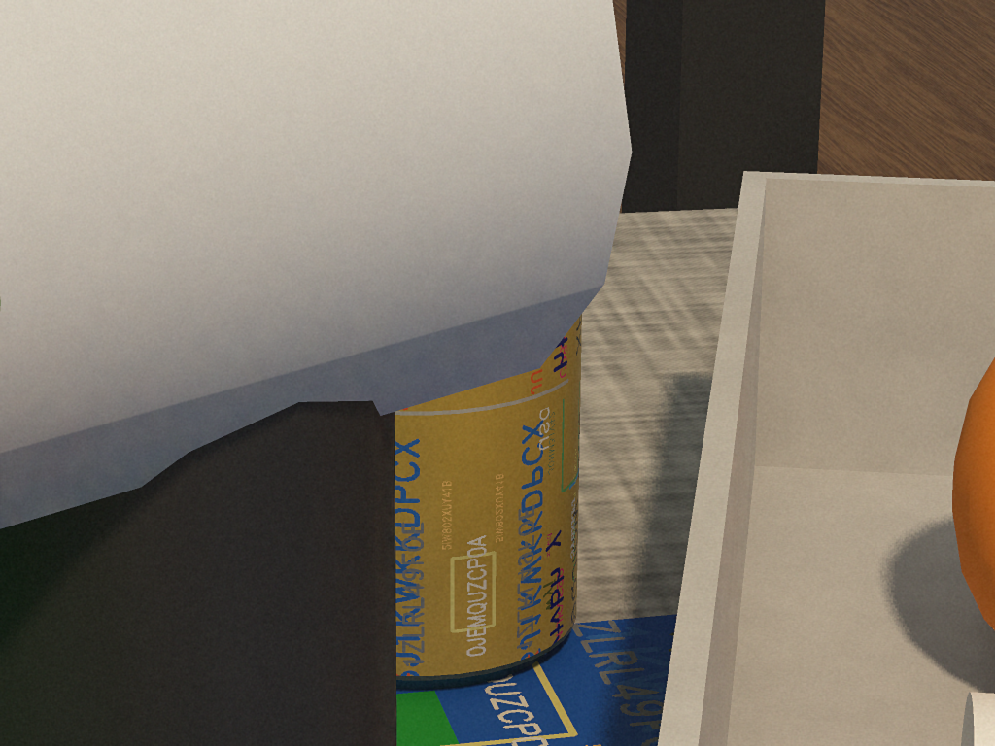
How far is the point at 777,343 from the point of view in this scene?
2.164ft

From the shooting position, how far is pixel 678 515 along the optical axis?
65.0 cm

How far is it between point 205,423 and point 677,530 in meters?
0.38

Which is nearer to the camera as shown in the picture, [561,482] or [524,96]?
[524,96]

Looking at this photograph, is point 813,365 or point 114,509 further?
point 813,365

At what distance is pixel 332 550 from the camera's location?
0.29 m

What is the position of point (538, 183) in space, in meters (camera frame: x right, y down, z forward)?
(0.004, -0.019, 0.284)

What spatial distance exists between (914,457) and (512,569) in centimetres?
14.8

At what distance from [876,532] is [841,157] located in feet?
9.32

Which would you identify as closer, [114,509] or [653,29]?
[114,509]

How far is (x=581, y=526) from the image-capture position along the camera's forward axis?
64.4 centimetres

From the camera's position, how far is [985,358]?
2.148 ft

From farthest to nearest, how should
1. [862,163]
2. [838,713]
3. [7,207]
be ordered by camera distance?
[862,163] > [838,713] > [7,207]

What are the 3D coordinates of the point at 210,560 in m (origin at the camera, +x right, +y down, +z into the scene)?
(-0.029, 0.019, 0.281)

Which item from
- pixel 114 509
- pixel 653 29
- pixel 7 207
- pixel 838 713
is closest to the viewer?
pixel 7 207

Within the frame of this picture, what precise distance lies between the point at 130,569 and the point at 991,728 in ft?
0.66

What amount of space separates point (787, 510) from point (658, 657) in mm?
80

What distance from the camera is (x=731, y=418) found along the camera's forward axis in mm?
497

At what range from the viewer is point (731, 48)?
1749 millimetres

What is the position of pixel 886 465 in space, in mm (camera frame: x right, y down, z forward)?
(93, 22, 667)

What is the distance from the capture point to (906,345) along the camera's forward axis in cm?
65.6

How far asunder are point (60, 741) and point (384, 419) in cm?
4.8

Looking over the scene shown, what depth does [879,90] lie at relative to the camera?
12.339ft
